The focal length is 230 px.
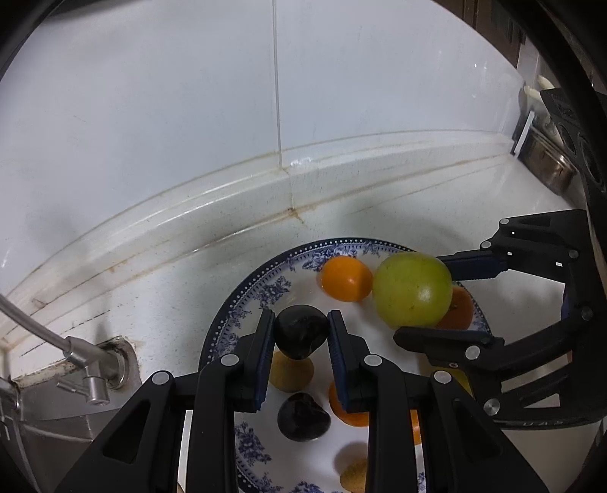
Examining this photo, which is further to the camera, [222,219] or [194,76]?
[222,219]

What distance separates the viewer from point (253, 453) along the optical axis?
0.332 ft

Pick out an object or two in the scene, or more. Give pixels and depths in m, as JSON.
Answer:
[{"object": "dark plum", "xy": [300, 332], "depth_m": 0.104}]

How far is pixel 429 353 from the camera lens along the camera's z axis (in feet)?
0.315

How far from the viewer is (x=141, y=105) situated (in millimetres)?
103

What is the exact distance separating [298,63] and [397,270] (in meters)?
0.164

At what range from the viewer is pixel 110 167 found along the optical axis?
12.0 cm

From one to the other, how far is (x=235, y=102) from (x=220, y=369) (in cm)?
16.8

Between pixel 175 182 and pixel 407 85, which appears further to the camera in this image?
pixel 407 85

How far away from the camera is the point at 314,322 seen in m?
0.107

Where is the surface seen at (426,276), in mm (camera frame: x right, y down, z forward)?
(65, 10, 108)

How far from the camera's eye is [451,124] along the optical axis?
26.1 centimetres

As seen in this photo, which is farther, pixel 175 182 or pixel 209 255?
pixel 209 255

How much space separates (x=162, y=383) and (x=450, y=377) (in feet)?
0.327

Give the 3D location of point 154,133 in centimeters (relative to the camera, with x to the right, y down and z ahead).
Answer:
(-10.4, -8.8, 12.4)

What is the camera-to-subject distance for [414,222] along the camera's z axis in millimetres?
231

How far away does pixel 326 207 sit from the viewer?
240 mm

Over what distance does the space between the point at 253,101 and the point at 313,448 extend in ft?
0.792
